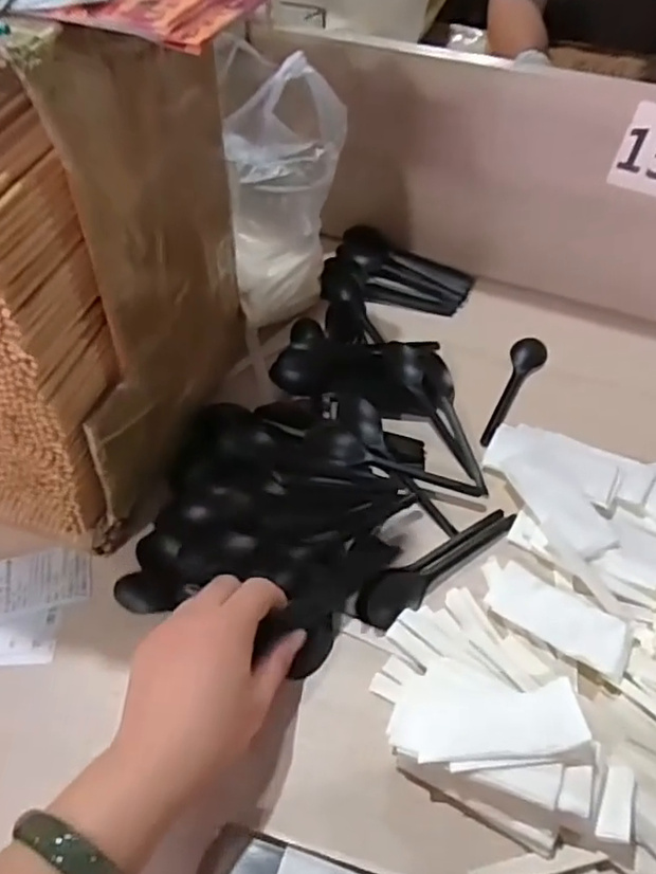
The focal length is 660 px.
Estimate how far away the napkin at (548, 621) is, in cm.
45.3
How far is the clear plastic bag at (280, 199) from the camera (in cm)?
56.0
